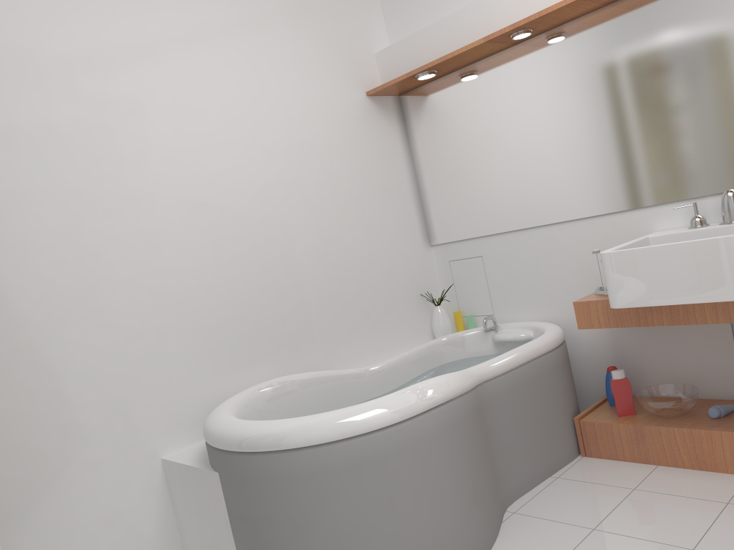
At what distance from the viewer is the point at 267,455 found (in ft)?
6.55

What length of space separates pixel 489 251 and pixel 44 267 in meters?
2.16

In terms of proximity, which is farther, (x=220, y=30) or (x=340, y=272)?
(x=340, y=272)

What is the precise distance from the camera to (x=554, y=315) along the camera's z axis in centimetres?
323

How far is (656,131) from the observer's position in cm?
269

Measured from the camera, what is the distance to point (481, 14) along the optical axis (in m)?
3.04

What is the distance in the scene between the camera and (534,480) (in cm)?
266

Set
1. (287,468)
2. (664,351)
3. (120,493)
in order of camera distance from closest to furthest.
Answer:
(287,468), (120,493), (664,351)

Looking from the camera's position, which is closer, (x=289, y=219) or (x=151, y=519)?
(x=151, y=519)

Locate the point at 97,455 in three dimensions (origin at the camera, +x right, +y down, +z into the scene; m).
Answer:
(-1.00, 0.67, 2.35)

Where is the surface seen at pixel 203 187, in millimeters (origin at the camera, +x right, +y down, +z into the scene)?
(-711, -381, 2759)

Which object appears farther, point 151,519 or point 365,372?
point 365,372

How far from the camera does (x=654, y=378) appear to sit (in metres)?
2.92

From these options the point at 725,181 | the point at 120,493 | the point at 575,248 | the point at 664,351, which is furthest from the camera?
the point at 575,248

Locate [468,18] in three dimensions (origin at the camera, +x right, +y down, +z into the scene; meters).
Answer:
(0.49, -1.25, 3.09)

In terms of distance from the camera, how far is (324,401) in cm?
285

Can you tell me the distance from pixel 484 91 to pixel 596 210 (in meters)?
0.85

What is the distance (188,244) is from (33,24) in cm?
99

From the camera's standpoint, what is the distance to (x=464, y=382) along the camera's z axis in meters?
2.29

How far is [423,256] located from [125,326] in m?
1.77

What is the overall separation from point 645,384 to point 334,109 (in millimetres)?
2043

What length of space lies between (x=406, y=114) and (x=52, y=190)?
6.58 ft

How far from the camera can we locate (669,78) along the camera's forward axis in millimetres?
2620
